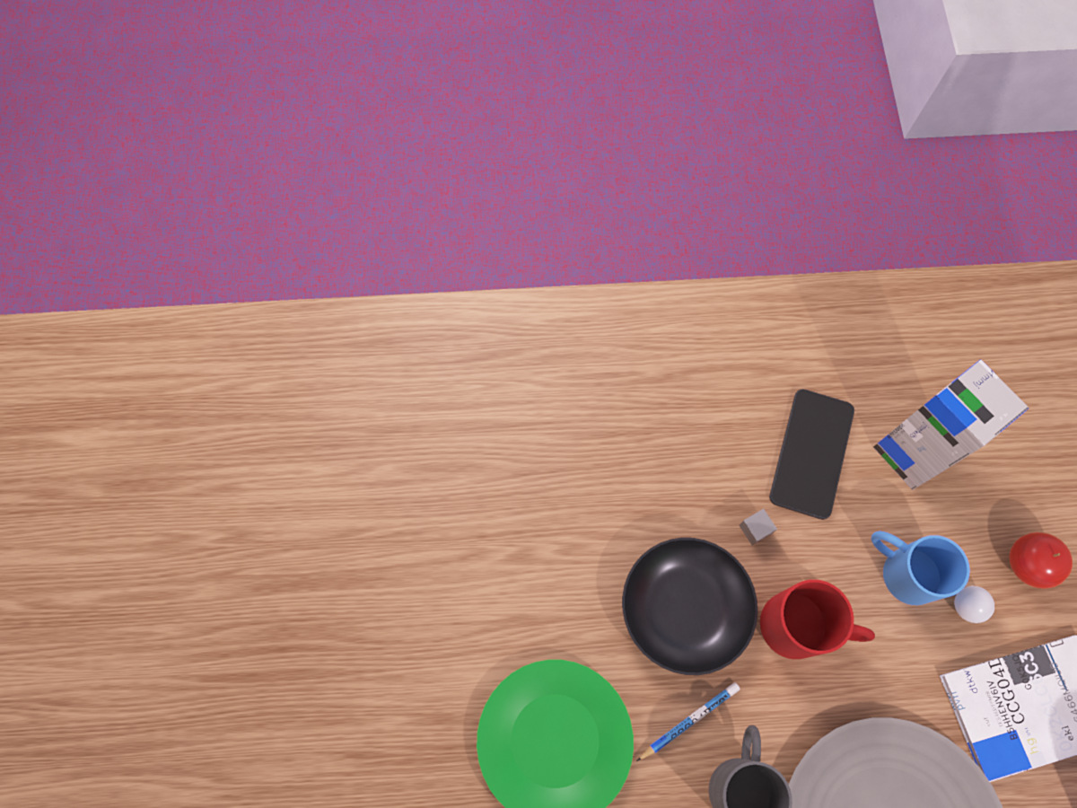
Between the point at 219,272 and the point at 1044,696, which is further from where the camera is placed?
the point at 219,272

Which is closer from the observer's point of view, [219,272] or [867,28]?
[219,272]

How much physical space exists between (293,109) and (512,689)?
1.649 m

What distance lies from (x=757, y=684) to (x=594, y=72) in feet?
5.370

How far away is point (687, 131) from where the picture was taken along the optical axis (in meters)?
2.160

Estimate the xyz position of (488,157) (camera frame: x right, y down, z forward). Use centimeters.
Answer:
(-11.8, -58.6, 213.8)

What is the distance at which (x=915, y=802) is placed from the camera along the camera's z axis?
39.80 inches

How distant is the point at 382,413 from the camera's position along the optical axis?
3.839ft

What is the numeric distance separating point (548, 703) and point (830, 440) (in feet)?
1.578

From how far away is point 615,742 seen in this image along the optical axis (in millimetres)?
1026

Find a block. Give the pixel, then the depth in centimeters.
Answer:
(757, 527), 108.9 centimeters

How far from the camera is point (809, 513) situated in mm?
1116

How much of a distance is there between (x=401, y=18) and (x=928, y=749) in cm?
201.6

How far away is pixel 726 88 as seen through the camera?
2.201 metres

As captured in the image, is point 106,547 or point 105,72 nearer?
point 106,547

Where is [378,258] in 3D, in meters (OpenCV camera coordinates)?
(-0.365, -0.332, 2.050)

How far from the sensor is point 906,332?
1205 mm

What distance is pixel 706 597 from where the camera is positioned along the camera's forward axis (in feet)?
3.565

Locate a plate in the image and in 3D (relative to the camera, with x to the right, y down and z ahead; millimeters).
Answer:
(555, 738), at (19, 385, 1034)
